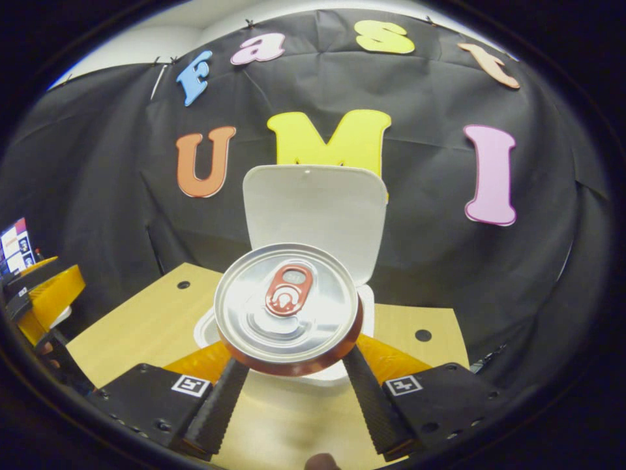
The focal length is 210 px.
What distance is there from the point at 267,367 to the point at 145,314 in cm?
72.6

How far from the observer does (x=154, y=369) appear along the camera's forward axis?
56mm

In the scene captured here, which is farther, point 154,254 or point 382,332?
point 154,254

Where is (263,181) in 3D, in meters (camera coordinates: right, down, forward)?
(-0.060, -0.076, 0.254)

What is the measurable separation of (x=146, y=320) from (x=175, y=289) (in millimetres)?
200

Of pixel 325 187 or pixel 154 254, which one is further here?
pixel 154 254

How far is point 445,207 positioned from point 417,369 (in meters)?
0.506

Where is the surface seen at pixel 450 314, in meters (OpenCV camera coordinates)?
(0.463, 0.274, 0.548)

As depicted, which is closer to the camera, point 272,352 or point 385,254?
point 272,352

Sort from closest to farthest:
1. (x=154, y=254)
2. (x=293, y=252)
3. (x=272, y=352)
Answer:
(x=272, y=352)
(x=293, y=252)
(x=154, y=254)

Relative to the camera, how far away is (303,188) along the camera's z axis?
0.251 m

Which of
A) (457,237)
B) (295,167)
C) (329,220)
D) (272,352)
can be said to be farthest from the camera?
(457,237)

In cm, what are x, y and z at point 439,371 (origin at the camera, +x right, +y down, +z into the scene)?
(6.1, 6.7, 6.5)

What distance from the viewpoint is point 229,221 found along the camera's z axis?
0.695 m

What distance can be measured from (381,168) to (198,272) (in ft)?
2.639

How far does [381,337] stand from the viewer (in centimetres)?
49.1

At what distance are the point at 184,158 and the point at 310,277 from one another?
84.4 centimetres

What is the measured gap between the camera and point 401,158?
1.548 ft

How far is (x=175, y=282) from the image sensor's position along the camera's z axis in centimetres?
70.9

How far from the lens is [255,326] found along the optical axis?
8.7 cm

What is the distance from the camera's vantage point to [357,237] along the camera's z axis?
27.4 centimetres

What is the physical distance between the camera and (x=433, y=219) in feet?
1.594

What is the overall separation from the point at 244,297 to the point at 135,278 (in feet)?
3.909
